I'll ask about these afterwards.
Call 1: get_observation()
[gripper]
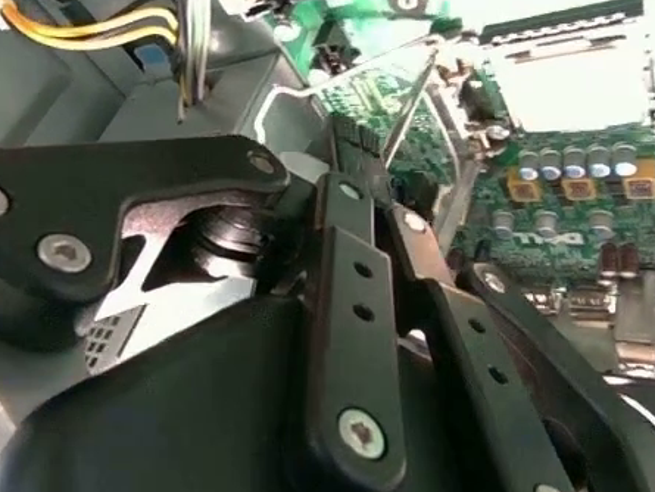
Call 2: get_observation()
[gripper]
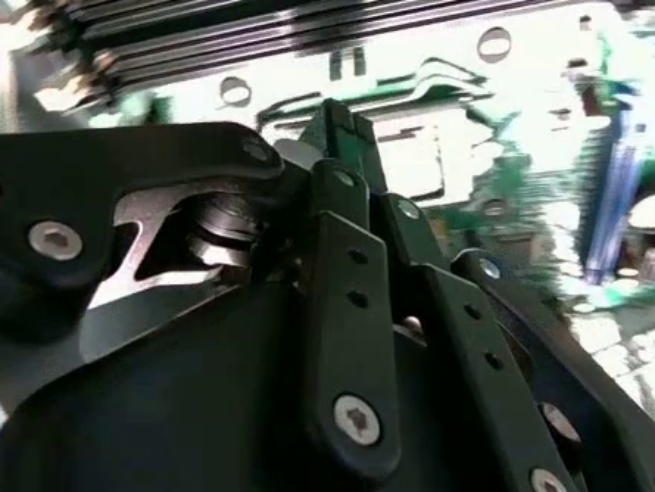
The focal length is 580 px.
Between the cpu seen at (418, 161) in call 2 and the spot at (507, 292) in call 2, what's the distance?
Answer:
Somewhere around 0.079 m.
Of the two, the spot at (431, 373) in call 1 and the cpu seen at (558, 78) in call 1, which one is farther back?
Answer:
The cpu seen at (558, 78) in call 1 is the farther one.
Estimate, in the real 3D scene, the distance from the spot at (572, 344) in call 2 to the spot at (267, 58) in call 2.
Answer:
Roughly 0.103 m in a straight line.
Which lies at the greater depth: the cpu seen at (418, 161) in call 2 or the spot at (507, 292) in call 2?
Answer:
The farther one is the cpu seen at (418, 161) in call 2.
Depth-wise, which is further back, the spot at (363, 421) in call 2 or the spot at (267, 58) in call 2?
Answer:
The spot at (267, 58) in call 2 is the more distant one.
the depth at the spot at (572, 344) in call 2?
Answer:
Approximately 0.118 m.
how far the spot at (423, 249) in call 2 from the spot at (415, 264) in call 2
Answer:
Roughly 0.010 m in a straight line.
